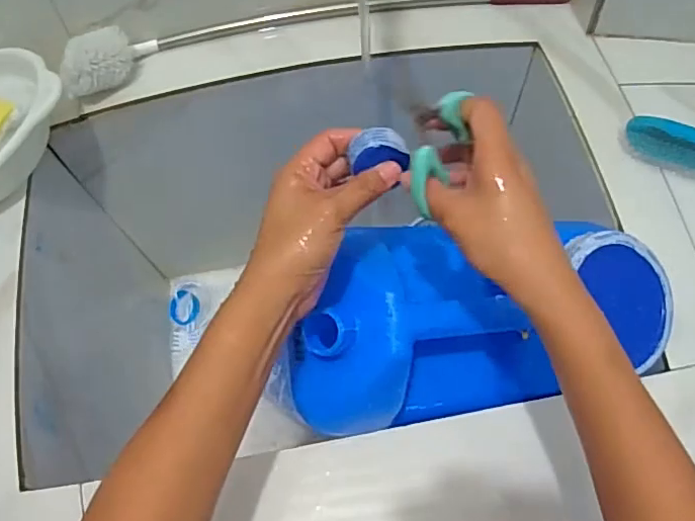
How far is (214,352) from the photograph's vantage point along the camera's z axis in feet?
1.15

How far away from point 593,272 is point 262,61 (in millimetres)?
412

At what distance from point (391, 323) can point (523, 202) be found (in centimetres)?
14.0

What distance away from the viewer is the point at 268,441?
2.759 feet

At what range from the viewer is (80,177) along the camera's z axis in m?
0.77

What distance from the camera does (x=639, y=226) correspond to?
22.18 inches

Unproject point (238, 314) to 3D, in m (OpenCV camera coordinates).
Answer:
(-0.064, 0.031, 0.362)

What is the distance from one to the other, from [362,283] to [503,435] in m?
0.17

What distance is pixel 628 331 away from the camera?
1.549 ft

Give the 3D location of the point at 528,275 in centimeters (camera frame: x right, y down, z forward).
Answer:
(9.8, 0.6, 33.0)

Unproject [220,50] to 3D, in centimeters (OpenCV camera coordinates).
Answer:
(-14.6, -24.8, 69.0)

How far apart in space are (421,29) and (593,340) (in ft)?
1.57

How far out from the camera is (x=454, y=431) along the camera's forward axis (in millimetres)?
480

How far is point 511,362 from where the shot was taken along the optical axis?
495 mm

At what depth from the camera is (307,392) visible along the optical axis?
0.45 metres

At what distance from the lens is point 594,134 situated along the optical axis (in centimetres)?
60.9
